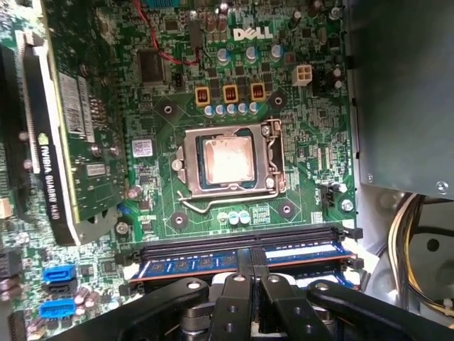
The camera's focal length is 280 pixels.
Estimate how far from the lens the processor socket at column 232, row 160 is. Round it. 19 cm
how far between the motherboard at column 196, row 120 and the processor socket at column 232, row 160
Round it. 4 cm
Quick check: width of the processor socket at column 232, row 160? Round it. 5 cm
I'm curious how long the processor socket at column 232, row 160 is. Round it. 7 cm
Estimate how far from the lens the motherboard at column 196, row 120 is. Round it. 19 cm
